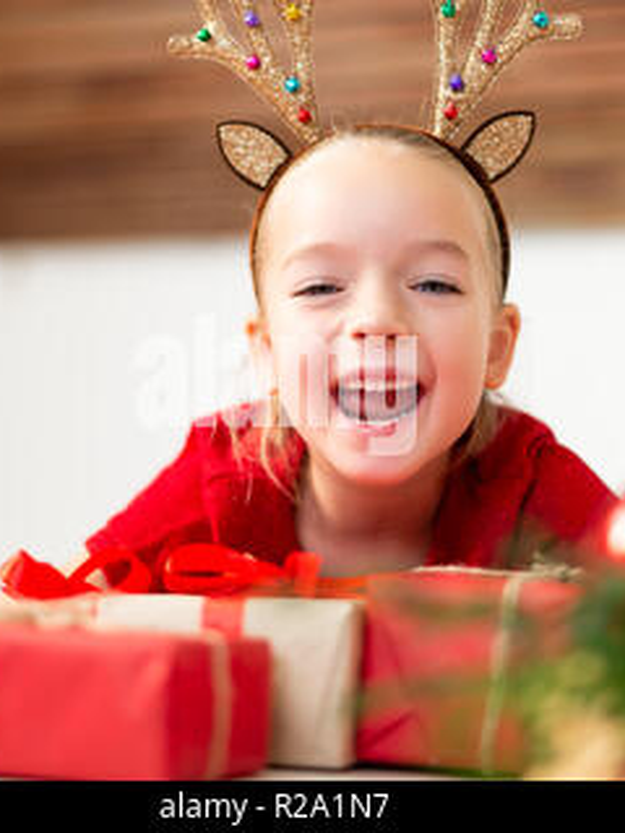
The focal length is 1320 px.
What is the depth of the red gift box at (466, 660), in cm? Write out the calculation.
Endpoints: (363, 595), (577, 595)
Real size ~ 9.4 cm
Size in the image = 577 - 363 = 214 px
Depth = focal length * real size / size in the image = 1320 * 9.4 / 214 = 58.0 cm
